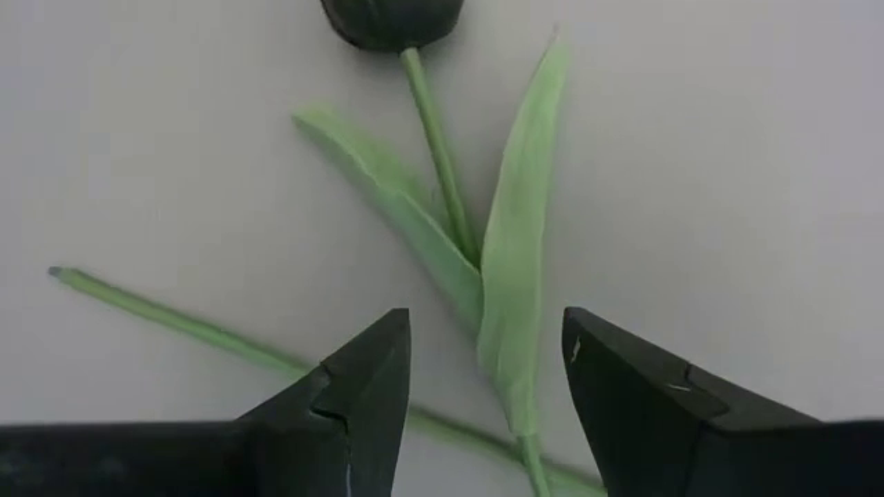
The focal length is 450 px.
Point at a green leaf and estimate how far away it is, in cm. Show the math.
Location: (514, 234)
Edges: (504, 406), (531, 83)
Apparent size = √((531 - 504)² + (406 - 83)²) = 324 px
Actual size ≈ 9.1 cm
Depth = focal length × actual size / apparent size = 450 × 9.1 / 324 = 12.6 cm
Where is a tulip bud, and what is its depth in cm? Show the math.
Location: (381, 25)
Edges: (332, 26), (453, 26)
Apparent size = 453 - 332 = 121 px
Actual size ≈ 3.1 cm
Depth = focal length × actual size / apparent size = 450 × 3.1 / 121 = 11.5 cm
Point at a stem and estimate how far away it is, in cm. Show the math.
Location: (439, 151)
Edges: (409, 49), (472, 262)
Apparent size = √((472 - 409)² + (262 - 49)²) = 222 px
Actual size ≈ 6.1 cm
Depth = focal length × actual size / apparent size = 450 × 6.1 / 222 = 12.4 cm
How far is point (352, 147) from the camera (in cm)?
12.9
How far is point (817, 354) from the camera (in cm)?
12.5
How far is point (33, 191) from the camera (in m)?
0.142
